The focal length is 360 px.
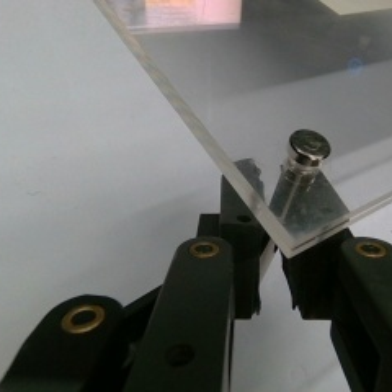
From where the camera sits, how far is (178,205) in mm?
132

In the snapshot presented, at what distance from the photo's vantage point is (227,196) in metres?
0.09

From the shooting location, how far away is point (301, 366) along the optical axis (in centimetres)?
11.0

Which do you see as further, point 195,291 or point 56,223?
point 56,223

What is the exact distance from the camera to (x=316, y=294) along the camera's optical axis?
0.256ft

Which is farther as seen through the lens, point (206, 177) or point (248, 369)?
point (206, 177)

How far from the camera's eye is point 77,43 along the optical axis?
163 mm

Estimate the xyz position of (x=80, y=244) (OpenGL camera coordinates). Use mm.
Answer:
(-36, -15, -119)

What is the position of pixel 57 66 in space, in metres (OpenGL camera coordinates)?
(-0.056, 0.054, -0.155)

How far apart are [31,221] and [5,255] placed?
0.01 meters

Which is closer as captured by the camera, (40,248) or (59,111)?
(40,248)

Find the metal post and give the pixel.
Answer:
(306,161)

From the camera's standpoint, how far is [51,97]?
14.6 cm

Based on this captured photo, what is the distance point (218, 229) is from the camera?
0.09 meters

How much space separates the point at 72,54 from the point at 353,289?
5.83 inches

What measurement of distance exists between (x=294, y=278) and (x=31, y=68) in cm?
13.4

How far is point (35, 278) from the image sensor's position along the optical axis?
112 mm

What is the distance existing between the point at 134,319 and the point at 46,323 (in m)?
0.01
